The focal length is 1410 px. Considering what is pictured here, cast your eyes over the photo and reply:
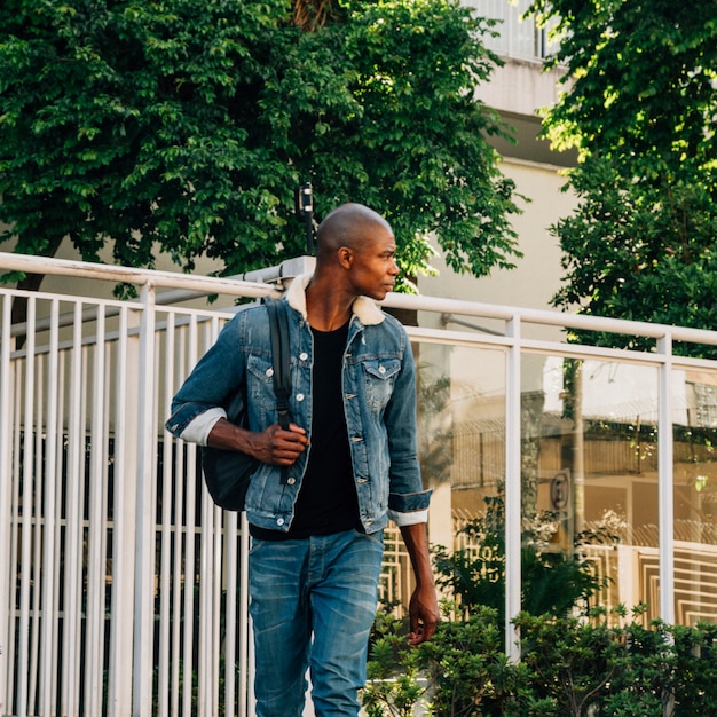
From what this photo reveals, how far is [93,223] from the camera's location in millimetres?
14992

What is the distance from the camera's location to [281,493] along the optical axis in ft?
12.3

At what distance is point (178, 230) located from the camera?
47.4 ft

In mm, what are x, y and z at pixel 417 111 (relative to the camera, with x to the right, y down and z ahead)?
(639, -2674, 15320)

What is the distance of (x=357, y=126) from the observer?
609 inches

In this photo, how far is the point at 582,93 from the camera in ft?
51.1

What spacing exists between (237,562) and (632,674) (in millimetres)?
1975

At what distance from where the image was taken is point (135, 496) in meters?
5.71

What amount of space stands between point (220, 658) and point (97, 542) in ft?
2.67

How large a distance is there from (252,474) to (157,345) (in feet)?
7.43

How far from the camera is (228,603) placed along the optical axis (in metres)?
5.94

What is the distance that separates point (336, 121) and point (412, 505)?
1182cm

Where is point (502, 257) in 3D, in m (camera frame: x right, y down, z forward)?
(1.62, -1.14, 15.97)

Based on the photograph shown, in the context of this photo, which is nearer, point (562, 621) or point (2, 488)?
point (2, 488)

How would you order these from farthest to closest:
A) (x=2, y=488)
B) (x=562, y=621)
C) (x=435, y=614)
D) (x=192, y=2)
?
(x=192, y=2) → (x=562, y=621) → (x=2, y=488) → (x=435, y=614)

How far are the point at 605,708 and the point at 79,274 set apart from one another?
3.15 metres

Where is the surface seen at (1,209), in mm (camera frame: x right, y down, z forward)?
(-3713, -1556, 14719)

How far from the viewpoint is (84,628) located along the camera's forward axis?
21.3ft

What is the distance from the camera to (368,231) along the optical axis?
3.81 metres

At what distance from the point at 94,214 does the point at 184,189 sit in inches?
45.6

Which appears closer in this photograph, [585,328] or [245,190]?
[585,328]

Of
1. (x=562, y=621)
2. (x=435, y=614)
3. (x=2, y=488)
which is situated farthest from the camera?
(x=562, y=621)

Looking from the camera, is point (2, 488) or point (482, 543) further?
point (482, 543)
